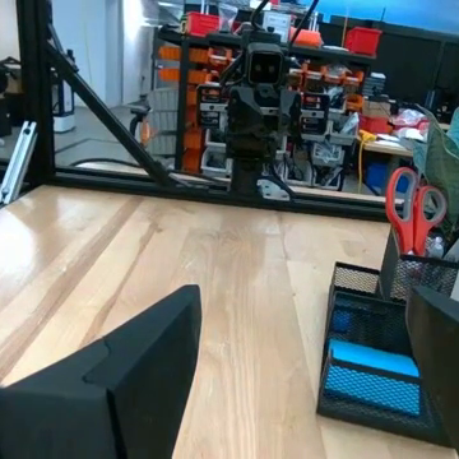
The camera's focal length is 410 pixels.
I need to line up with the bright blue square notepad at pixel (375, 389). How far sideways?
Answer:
To line the gripper up with the bright blue square notepad at pixel (375, 389), it needs to move 0.080 metres to the right.
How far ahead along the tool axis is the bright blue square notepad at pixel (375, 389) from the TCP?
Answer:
In the pointing direction, the distance still to close between the jaws and the bright blue square notepad at pixel (375, 389) is 0.165 metres.
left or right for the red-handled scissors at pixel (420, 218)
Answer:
For alignment with the red-handled scissors at pixel (420, 218), the direction of travel is right.
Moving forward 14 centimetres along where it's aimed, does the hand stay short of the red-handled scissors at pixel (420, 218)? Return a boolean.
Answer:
true
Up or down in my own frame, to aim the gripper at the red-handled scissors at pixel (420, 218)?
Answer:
In the gripper's frame, pointing straight at the red-handled scissors at pixel (420, 218) requires the gripper to move down.
